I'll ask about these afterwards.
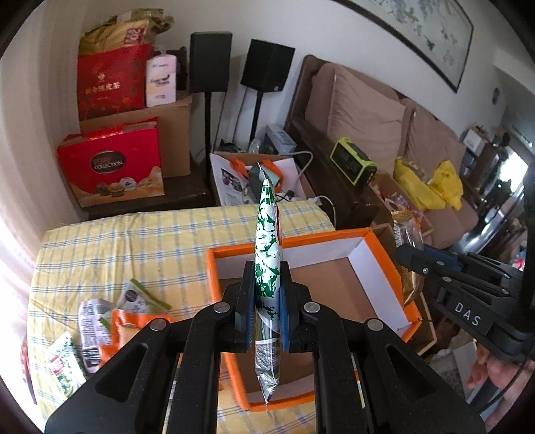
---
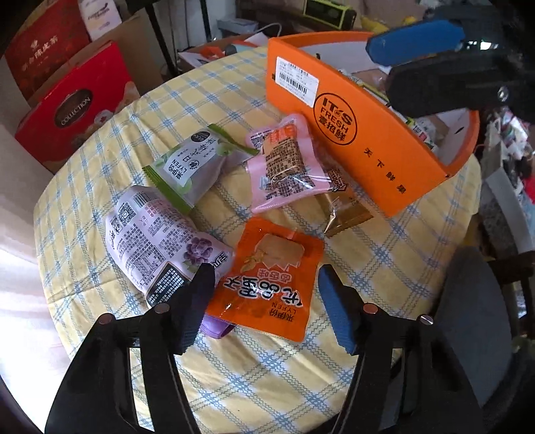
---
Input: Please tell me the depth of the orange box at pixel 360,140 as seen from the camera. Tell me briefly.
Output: About 13.1 cm.
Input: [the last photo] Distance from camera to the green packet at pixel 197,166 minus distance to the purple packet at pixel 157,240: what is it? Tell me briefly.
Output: Estimated 2.5 cm.
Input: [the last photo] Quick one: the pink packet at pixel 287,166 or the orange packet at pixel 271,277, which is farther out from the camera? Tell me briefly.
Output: My answer is the pink packet.
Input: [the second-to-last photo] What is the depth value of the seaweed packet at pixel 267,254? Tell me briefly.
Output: Looks like 9.9 cm.
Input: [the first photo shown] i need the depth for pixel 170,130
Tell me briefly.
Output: 54.8 cm, roughly.
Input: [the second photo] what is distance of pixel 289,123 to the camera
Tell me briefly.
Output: 15.9 cm.
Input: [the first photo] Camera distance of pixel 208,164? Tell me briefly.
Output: Depth: 89.3 cm.
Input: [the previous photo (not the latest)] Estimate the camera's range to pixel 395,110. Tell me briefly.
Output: 86.4 cm or so.
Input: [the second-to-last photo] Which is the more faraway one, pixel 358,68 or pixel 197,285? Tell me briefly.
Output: It's pixel 358,68.
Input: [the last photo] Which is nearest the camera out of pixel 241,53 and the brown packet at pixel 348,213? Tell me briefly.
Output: The brown packet at pixel 348,213 is nearer.
